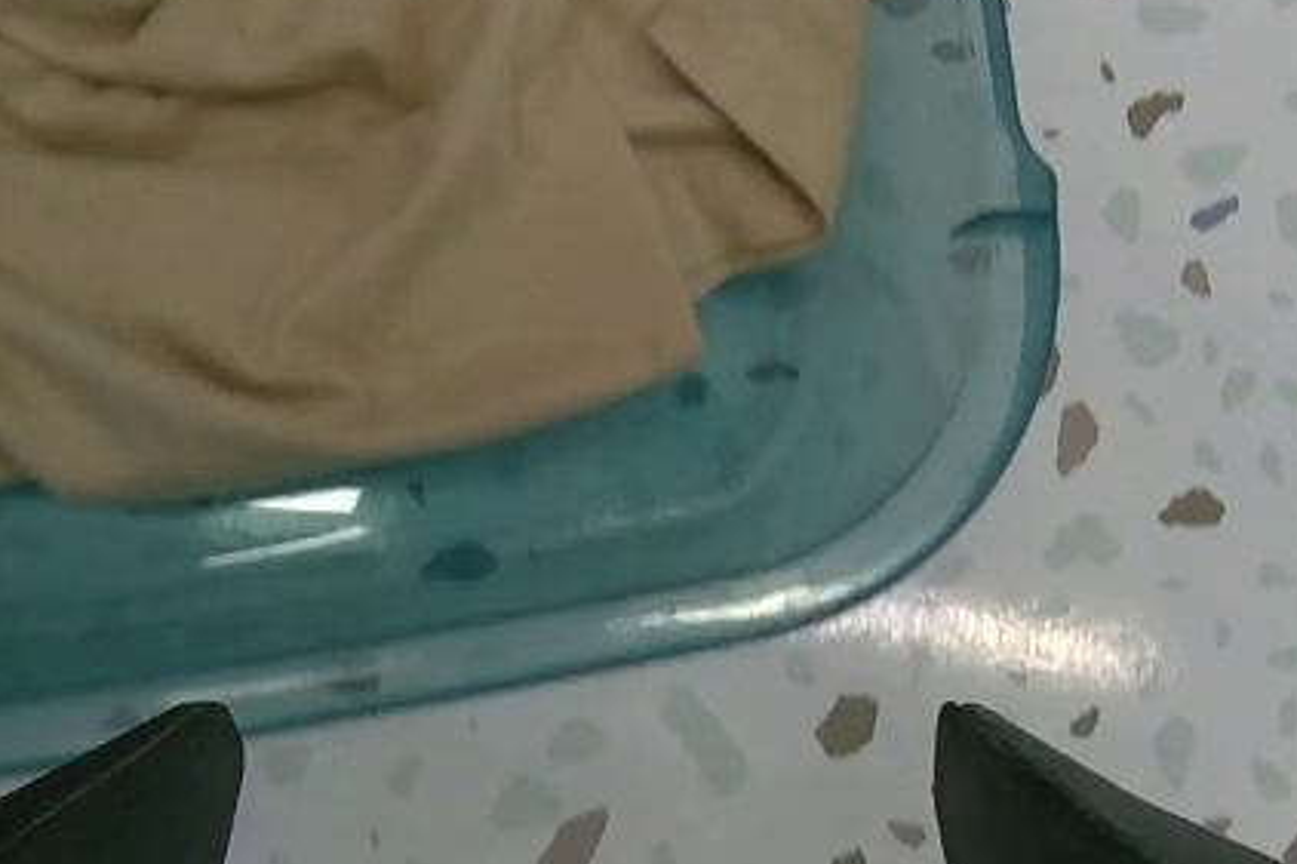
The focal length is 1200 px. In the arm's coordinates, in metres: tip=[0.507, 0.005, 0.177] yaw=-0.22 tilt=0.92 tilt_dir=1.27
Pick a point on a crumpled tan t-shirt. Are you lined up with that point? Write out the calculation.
Crumpled tan t-shirt: at (228, 124)
Where the gripper would land if it went straight down: (540, 670)
Offset right in the image ≈ -0.073 m
Offset up in the image ≈ 0.123 m
Image right, in the arm's axes = (cos(yaw), sin(yaw)) = (cos(-0.22), sin(-0.22)) = (0.976, -0.218)
Image up, in the arm's axes = (-sin(yaw), cos(yaw)) = (0.218, 0.976)
Move = offset right × image right + offset up × image up = -0.073 × (0.976, -0.218) + 0.123 × (0.218, 0.976) = (-0.044, 0.136) m
New position = tip + move = (0.507, 0.005) + (-0.044, 0.136) = (0.463, 0.141) m
Length of the move = √((-0.044)² + 0.136²) = 0.143 m
Lined up (within 0.02 m)? 0.143 ≥ 0.02, so no
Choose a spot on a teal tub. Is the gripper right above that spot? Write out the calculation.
Teal tub: at (570, 551)
Where the gripper would land if it went straight down: (540, 670)
Offset right in the image ≈ 0.007 m
Offset up in the image ≈ 0.029 m
Image right, in the arm's axes = (cos(yaw), sin(yaw)) = (cos(-0.22), sin(-0.22)) = (0.976, -0.218)
Image up, in the arm's axes = (-sin(yaw), cos(yaw)) = (0.218, 0.976)
Move = offset right × image right + offset up × image up = 0.007 × (0.976, -0.218) + 0.029 × (0.218, 0.976) = (0.013, 0.027) m
New position = tip + move = (0.507, 0.005) + (0.013, 0.027) = (0.520, 0.032) m
Length of the move = √(0.013² + 0.027²) = 0.030 m
Lined up (within 0.02 m)? 0.030 ≥ 0.02, so no
